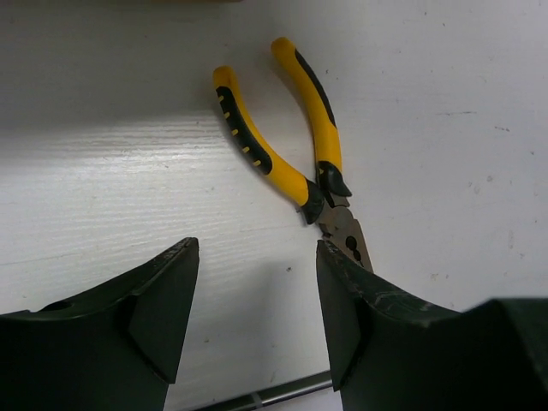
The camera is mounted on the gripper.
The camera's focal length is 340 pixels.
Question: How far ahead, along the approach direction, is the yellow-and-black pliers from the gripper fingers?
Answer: About 4.2 cm

